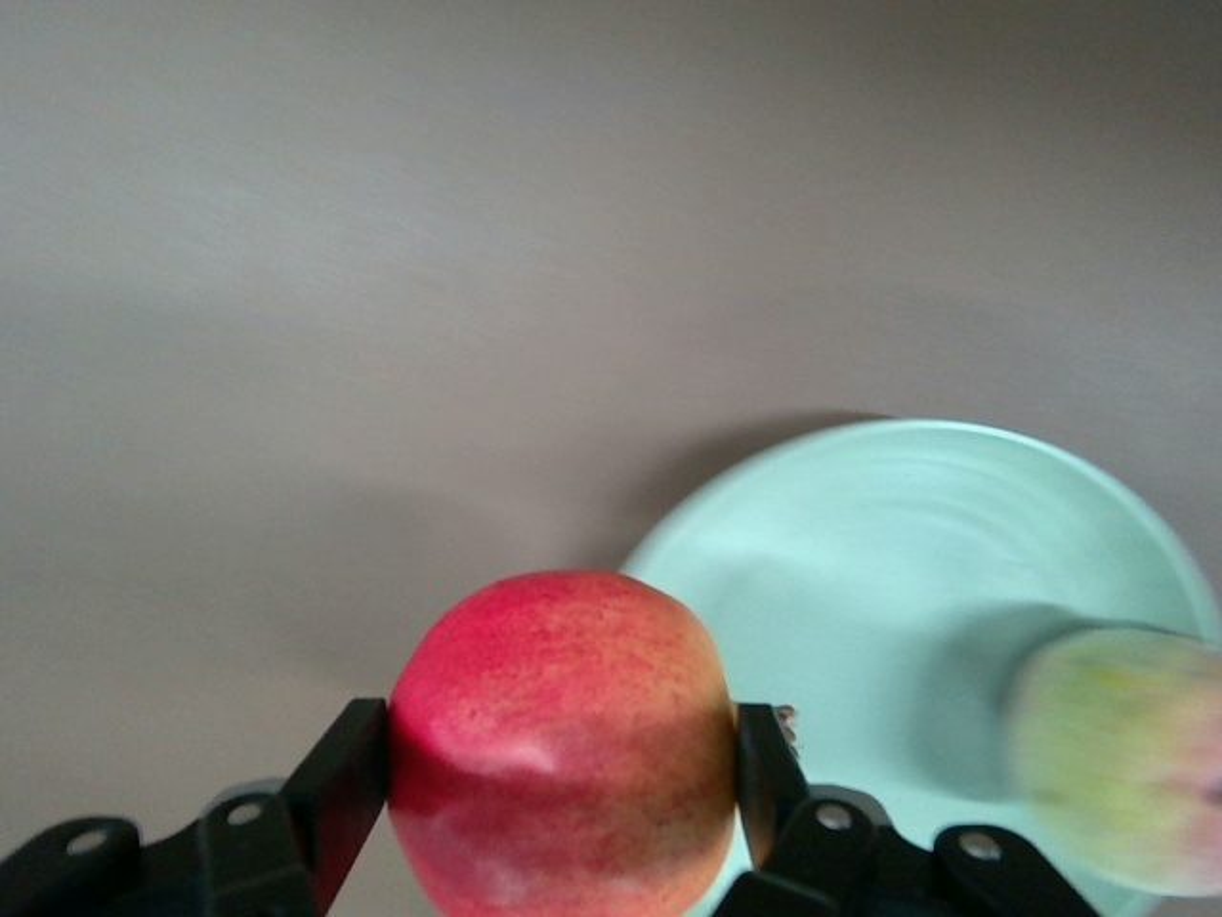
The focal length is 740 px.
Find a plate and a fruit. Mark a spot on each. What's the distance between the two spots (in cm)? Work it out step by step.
Plate: at (871, 572), depth ~ 27.3 cm
Fruit: at (562, 711), depth ~ 13.0 cm
Difference in the image plane ~ 10.4 cm
Depth difference = 27.3 - 13.0 = 14.3 cm
Straight-line distance = sqrt(difference in the image plane**2 + depth difference**2) = sqrt(10.4**2 + 14.3**2) = 17.7 cm
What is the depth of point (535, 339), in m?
0.267
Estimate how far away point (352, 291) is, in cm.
26.5
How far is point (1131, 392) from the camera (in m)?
0.266
